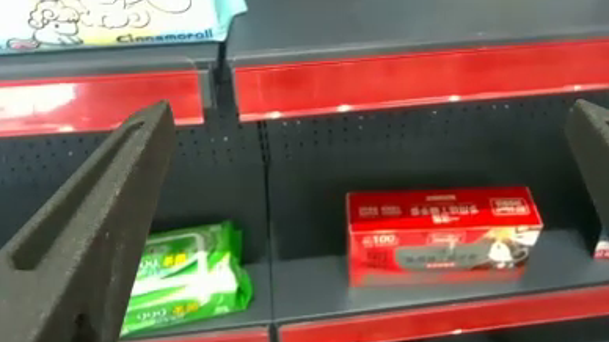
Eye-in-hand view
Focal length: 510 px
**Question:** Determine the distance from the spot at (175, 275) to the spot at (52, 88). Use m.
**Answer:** Close to 0.353 meters.

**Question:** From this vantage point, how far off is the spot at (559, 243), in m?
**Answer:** About 0.745 meters.

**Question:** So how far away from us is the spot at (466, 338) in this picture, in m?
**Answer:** I'd say 1.044 meters.

